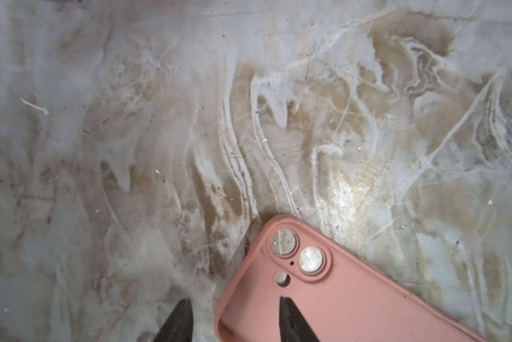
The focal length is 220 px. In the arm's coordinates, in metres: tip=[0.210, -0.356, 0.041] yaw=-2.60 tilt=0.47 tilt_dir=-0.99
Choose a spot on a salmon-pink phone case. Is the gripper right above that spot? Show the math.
Salmon-pink phone case: at (379, 330)
Where the gripper would land: (236, 284)
Gap right in the picture: about 0.081 m
Gap up in the picture: about -0.025 m
Picture right, in the arm's axes = (cos(yaw), sin(yaw)) = (cos(-2.60), sin(-2.60)) = (-0.857, -0.516)
Picture up, in the arm's axes = (-sin(yaw), cos(yaw)) = (0.516, -0.857)
Move = gap right * picture right + gap up * picture up = 0.081 * (-0.857, -0.516) + (-0.025) * (0.516, -0.857) = (-0.082, -0.020) m
New position = tip + move = (0.210, -0.356) + (-0.082, -0.020) = (0.128, -0.376) m
Distance to move = sqrt((-0.082)^2 + (-0.020)^2) = 0.084 m
Lined up (within 0.02 m)? 0.084 >= 0.02, so no
